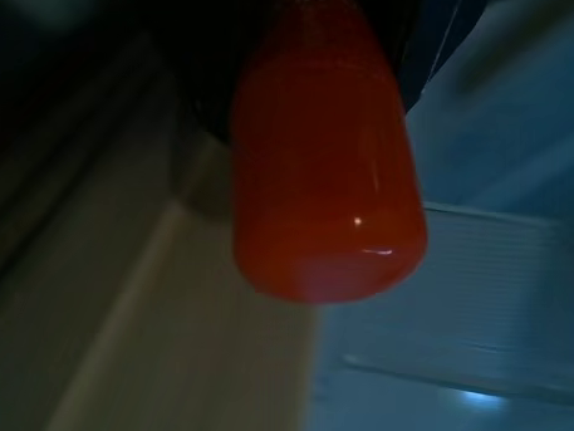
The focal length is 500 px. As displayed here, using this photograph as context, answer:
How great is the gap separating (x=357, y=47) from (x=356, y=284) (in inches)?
1.23

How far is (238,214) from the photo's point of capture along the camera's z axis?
0.064m

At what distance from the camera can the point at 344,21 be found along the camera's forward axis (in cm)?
6.8

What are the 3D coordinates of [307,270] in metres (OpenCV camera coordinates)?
(0.002, 0.007, 0.062)

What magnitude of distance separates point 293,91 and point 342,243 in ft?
0.065

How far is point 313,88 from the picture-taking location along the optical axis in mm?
62

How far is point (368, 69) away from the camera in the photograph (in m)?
0.064

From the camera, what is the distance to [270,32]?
0.222ft

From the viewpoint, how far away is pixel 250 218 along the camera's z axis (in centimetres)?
6.2

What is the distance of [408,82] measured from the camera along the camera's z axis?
0.078 m

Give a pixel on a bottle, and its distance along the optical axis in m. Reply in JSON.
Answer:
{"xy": [320, 161], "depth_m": 0.059}

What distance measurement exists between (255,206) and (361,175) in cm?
1.3

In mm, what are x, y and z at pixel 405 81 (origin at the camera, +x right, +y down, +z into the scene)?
(18, -21, 77)

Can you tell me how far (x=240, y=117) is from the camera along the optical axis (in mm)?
65
